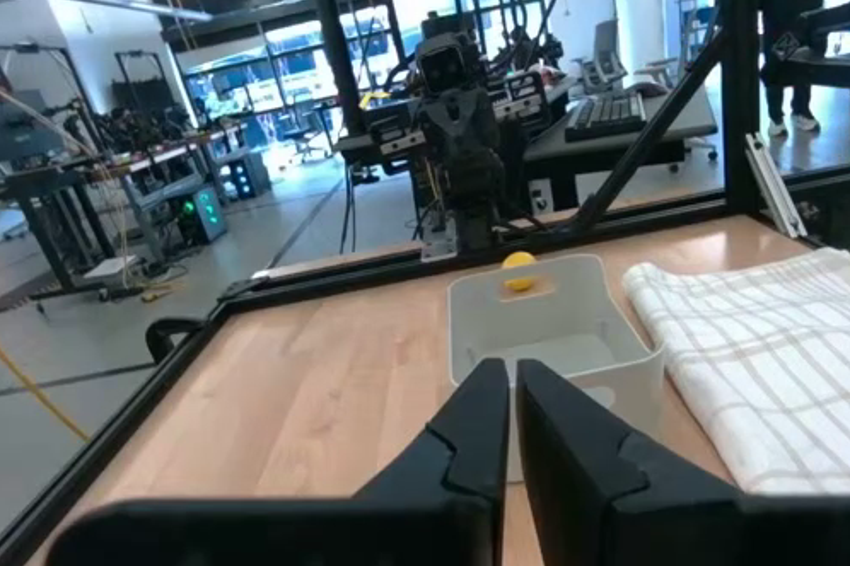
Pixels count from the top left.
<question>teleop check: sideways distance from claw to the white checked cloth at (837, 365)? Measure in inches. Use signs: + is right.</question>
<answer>9.8</answer>
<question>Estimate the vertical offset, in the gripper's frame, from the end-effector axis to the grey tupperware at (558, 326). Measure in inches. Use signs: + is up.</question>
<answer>-6.0</answer>
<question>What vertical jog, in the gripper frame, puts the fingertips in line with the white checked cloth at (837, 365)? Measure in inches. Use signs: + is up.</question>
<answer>-4.8</answer>
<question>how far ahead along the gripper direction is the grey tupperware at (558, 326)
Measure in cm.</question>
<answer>37.9</answer>
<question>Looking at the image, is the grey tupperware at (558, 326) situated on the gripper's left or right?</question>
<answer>right</answer>
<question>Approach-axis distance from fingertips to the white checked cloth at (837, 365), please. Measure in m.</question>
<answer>0.244</answer>
